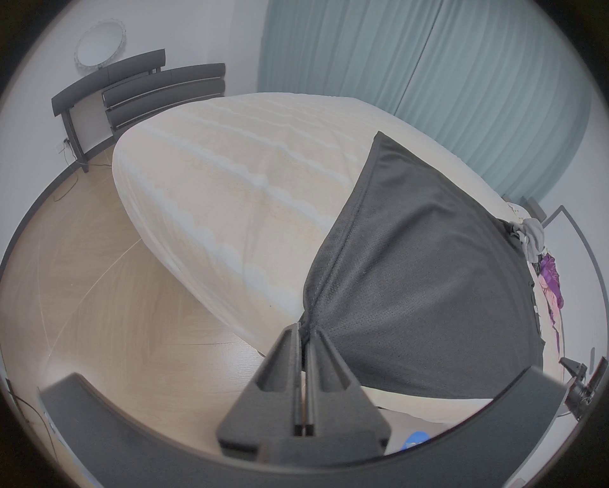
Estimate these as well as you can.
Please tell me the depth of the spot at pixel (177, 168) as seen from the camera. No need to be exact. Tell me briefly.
About 153 millimetres from the camera.
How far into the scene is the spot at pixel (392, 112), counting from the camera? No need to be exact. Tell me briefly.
Roughly 1071 millimetres from the viewpoint.
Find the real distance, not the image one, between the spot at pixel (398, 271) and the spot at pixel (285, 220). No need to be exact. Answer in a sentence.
I get 110 millimetres.
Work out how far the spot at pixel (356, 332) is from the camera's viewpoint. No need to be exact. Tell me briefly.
Depth: 104 millimetres.
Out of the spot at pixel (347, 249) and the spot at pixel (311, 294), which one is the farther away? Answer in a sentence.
The spot at pixel (347, 249) is further.
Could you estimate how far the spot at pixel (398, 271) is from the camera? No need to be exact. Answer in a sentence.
It's roughly 134 millimetres from the lens.
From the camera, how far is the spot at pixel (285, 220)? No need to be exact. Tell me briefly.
Estimated at 140 millimetres.
